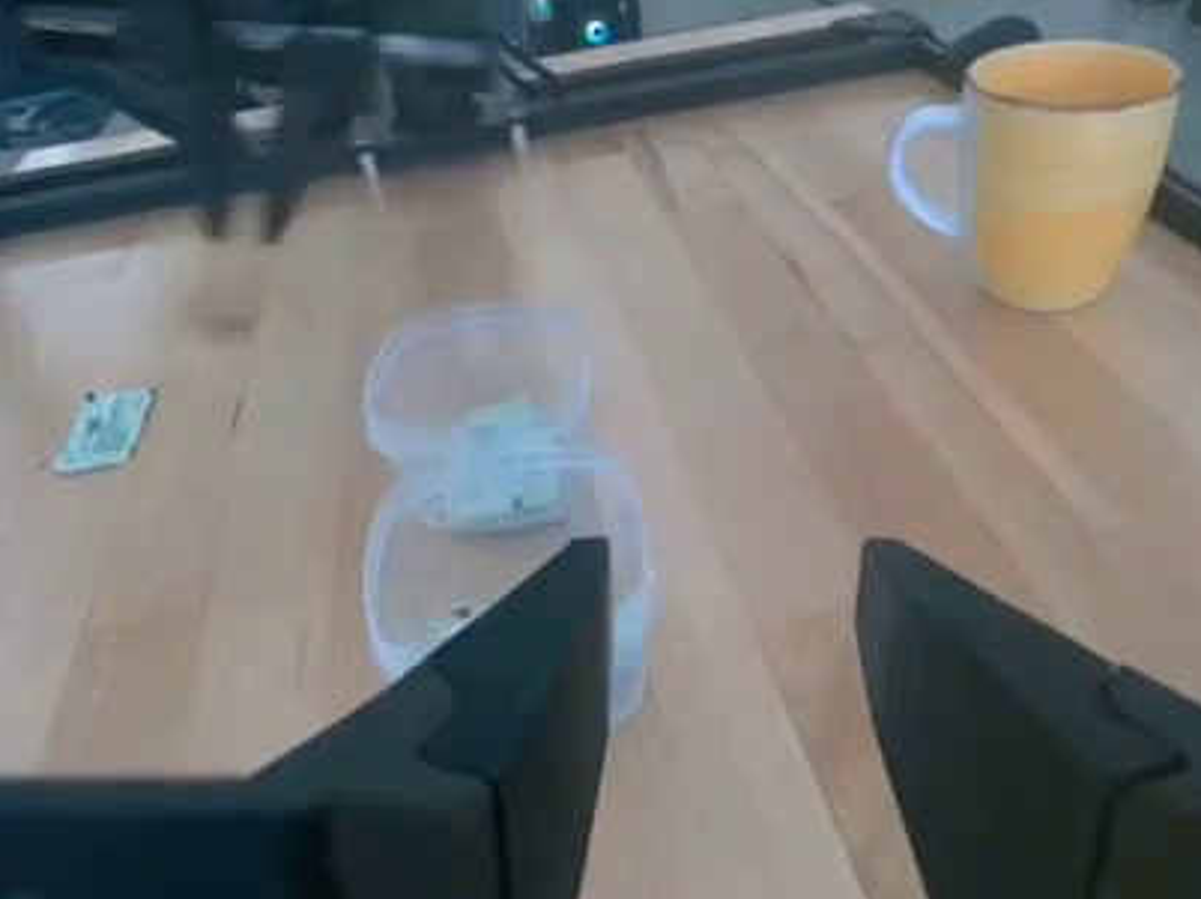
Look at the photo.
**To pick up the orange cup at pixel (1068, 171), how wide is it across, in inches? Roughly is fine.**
4 inches

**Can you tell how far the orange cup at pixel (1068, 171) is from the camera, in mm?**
408 millimeters

